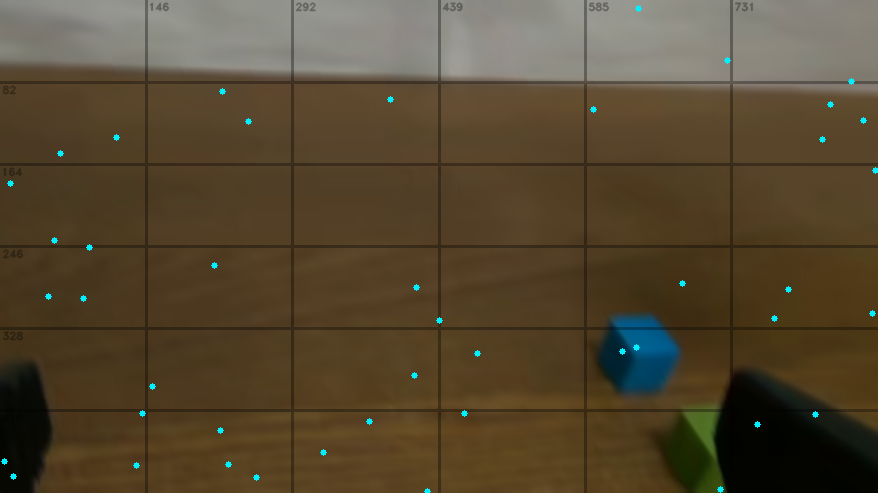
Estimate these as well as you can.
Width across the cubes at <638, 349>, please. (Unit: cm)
approximately 3.9cm
